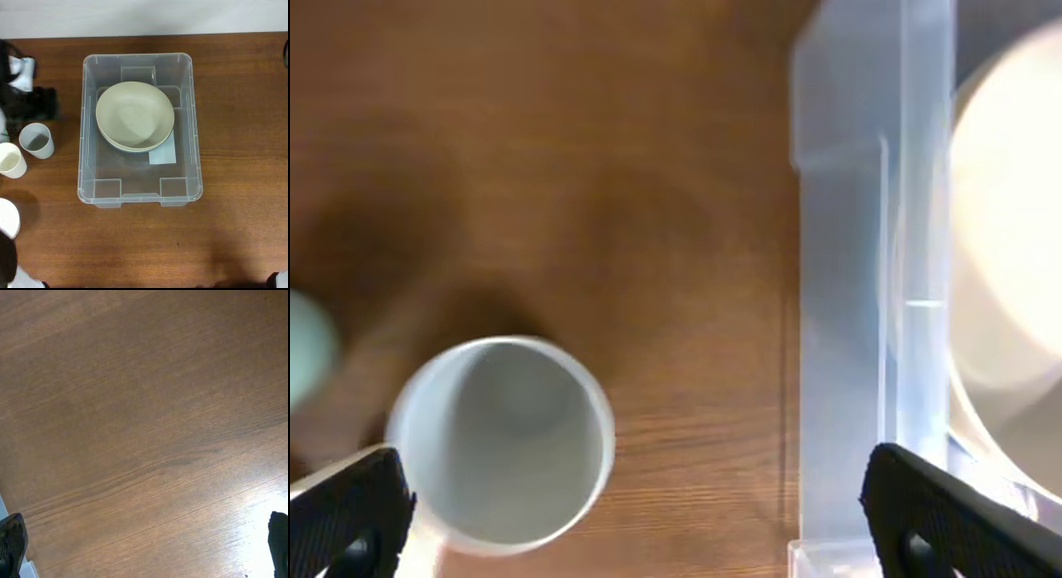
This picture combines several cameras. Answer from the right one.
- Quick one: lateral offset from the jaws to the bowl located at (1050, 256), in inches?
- 8.7 in to the right.
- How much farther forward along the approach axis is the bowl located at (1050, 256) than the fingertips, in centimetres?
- 18.7 cm.
